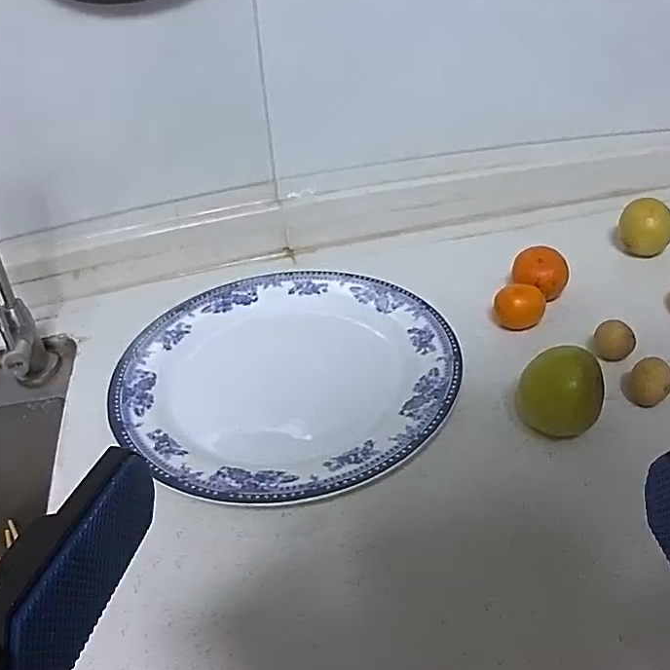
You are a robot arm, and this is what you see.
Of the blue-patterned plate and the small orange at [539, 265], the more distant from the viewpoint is the small orange.
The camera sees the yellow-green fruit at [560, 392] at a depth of 30 centimetres.
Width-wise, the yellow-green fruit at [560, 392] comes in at 5 centimetres.
